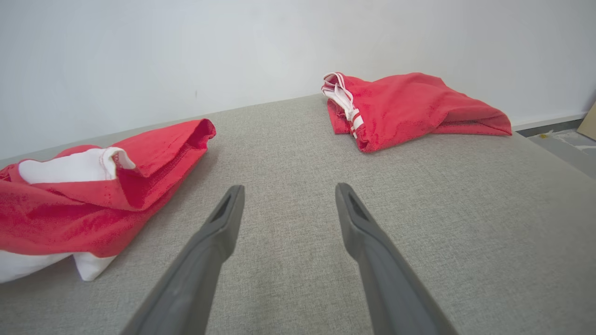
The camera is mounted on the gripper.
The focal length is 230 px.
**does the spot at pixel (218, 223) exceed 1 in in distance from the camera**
Yes.

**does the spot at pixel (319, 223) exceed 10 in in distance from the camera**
No.

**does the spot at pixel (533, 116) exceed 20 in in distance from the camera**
Yes.

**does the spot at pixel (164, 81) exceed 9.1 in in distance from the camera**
Yes.

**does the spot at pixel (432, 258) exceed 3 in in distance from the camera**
Yes.

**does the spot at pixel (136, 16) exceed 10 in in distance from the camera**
Yes.

